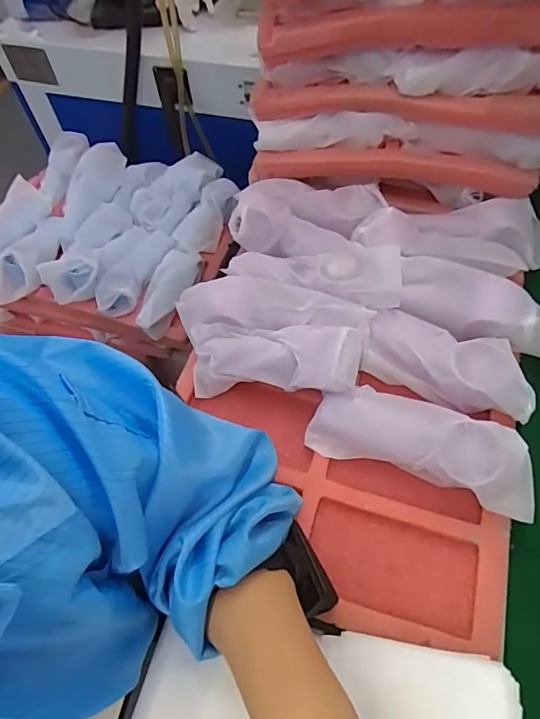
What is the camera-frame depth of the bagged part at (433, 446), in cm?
39.6
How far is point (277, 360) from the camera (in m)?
0.42
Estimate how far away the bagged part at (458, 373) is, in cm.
44.2
